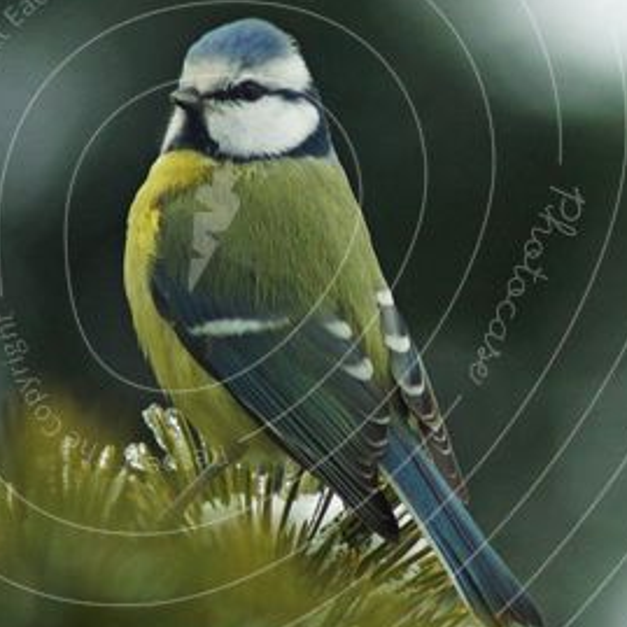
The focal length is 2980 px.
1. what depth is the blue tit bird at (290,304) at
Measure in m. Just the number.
0.491
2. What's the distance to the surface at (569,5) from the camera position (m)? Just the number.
0.577
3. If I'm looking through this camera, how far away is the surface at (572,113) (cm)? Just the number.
60.4
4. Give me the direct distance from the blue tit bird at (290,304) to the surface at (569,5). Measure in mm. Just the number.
118
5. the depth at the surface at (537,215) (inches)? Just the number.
24.2
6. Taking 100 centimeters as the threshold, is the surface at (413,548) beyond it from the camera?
no
